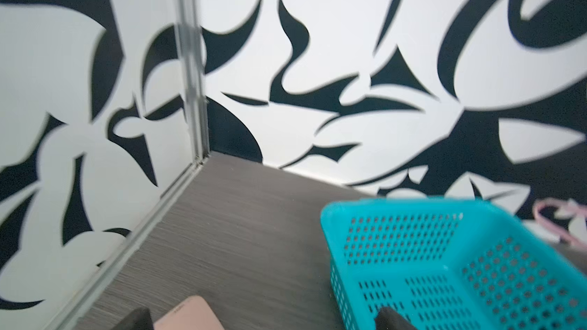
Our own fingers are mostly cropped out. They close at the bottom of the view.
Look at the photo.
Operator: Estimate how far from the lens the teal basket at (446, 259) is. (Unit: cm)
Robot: about 35.3cm
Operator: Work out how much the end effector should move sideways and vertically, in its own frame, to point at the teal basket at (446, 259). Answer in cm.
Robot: right 28.3cm and down 16.1cm
